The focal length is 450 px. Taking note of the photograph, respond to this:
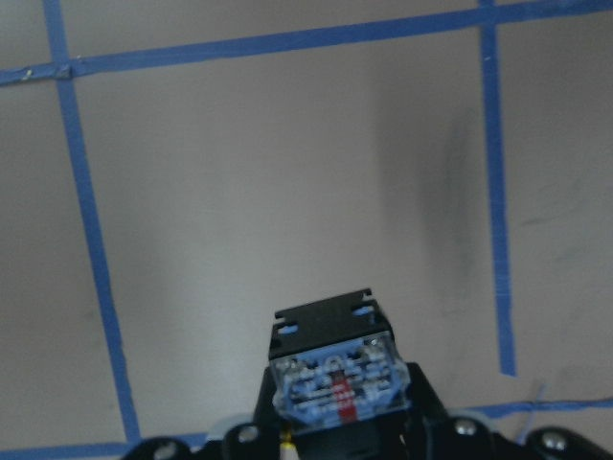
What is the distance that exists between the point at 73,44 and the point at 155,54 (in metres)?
0.048

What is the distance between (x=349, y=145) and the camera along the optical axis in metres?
0.258

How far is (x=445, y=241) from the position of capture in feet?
0.873

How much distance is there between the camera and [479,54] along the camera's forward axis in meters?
0.249

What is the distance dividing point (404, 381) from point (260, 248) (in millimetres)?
163

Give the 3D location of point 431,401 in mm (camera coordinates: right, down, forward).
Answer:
(36, 49, 129)

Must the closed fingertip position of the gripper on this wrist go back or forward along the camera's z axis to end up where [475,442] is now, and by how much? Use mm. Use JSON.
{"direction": "back", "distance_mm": 54}

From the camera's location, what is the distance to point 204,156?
10.27 inches

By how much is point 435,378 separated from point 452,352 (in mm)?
20

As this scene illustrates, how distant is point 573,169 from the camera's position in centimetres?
25.8

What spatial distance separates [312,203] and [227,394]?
134mm

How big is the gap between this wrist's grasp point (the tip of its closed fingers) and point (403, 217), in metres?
0.131

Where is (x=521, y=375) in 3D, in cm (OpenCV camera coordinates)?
(13.4, 9.0, 27.8)

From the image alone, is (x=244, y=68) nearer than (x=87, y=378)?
Yes

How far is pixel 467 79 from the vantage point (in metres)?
0.251

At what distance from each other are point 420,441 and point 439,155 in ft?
0.578

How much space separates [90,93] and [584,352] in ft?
1.102

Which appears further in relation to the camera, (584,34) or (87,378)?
(87,378)

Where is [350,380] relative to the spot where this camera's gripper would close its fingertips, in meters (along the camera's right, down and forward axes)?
(-0.001, -0.019, -0.044)

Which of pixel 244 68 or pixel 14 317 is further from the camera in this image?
pixel 14 317

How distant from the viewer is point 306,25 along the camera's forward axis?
24.9 cm

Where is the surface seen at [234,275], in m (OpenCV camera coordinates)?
(-0.045, 0.027, 0.272)

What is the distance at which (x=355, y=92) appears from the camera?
254mm

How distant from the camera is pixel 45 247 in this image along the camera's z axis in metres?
0.271

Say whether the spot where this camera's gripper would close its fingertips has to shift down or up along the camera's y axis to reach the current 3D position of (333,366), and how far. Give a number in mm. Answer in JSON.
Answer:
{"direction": "up", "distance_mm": 22}
